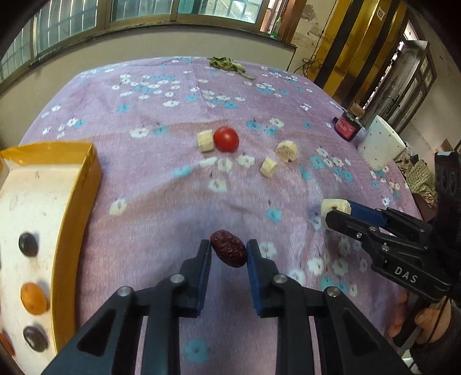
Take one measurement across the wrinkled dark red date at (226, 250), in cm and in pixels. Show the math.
True size ≈ 1.9 cm
Endpoints: (219, 258), (239, 238)
Apparent size = √((239 - 219)² + (258 - 238)²) = 28 px
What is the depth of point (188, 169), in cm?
17.4
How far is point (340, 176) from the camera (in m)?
0.24
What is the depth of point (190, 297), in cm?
6.5
